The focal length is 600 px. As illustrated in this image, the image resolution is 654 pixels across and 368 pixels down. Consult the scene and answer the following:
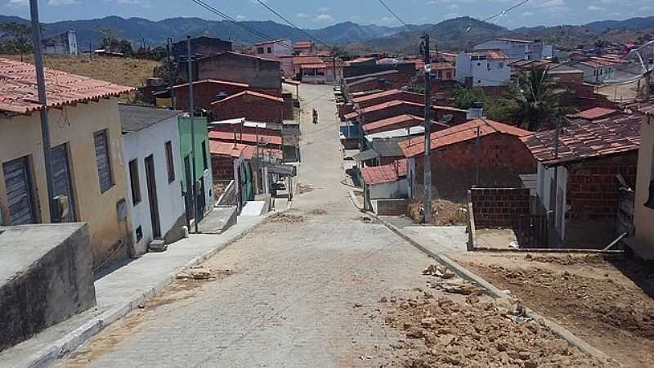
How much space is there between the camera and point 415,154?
25.0 metres

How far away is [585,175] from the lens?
1398cm

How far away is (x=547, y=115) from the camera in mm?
40438

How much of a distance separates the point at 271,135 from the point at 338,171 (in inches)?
204

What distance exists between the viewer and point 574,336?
6.85 m

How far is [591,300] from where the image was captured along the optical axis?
854 cm

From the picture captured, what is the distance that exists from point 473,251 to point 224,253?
18.5 ft

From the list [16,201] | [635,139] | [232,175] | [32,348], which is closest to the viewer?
[32,348]

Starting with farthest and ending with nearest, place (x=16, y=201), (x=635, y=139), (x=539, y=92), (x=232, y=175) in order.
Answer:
(x=539, y=92) → (x=232, y=175) → (x=635, y=139) → (x=16, y=201)

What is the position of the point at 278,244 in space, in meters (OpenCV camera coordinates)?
(-1.26, 1.55, 15.58)

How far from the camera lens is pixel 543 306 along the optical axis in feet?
27.3

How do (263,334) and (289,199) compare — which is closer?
(263,334)

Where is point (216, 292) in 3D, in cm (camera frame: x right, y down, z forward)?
(-170, 166, 924)

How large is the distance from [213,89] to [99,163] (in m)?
40.1

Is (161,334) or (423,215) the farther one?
(423,215)

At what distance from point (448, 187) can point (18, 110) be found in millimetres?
18631

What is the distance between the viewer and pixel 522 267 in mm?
10680

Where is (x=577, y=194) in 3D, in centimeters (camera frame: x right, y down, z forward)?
(586, 24, 1410)

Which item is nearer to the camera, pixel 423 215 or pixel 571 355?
pixel 571 355

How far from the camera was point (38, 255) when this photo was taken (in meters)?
6.66

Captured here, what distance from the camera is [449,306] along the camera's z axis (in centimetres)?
772

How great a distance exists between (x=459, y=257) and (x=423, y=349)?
5.91 m

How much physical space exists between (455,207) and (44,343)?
18.7m
